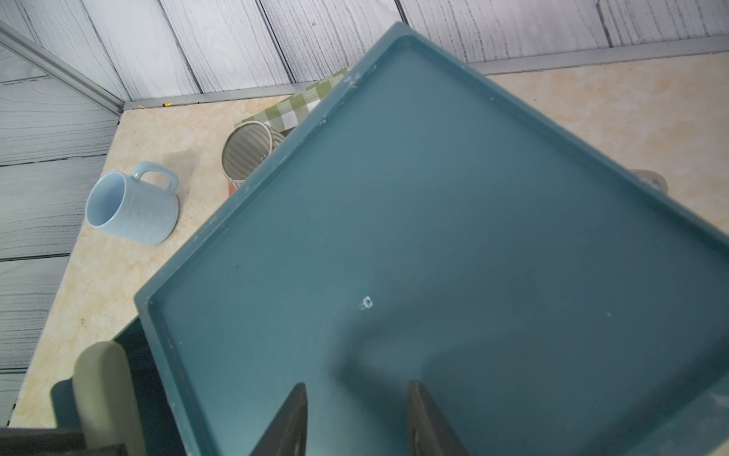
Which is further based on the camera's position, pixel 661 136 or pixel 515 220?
pixel 661 136

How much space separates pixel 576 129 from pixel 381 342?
357 millimetres

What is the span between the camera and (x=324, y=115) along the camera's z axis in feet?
0.427

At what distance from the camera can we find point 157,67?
1.649 ft

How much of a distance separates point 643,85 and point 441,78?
13.46 inches

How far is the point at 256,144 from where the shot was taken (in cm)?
35.7

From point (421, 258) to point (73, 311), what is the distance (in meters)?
0.717

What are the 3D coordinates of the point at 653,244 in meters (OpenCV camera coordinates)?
(0.102, 0.001, 0.089)

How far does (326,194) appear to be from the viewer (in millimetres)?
128

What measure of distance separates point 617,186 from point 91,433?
24.1 cm

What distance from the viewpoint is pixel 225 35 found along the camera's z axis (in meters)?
0.415

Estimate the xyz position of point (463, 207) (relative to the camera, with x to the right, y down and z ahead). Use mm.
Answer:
(45, -13, 112)

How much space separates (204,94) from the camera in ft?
1.735

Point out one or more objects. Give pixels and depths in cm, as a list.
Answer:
- chest (433,236): 11.2 cm

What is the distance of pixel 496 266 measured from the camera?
10.3 cm

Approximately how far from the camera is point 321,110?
130mm

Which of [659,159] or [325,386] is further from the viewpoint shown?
[659,159]

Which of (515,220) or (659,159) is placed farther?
(659,159)
